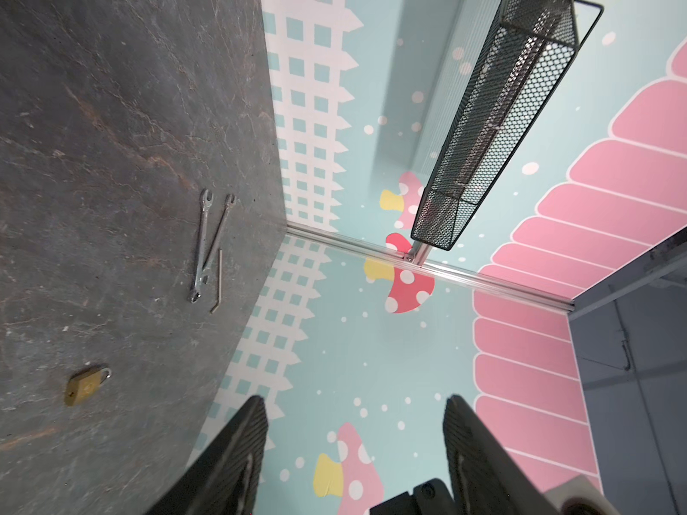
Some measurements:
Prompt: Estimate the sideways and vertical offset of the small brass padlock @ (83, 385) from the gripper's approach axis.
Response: 26.0 cm left / 14.8 cm down

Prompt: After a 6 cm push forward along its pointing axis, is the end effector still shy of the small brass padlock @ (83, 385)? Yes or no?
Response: Yes

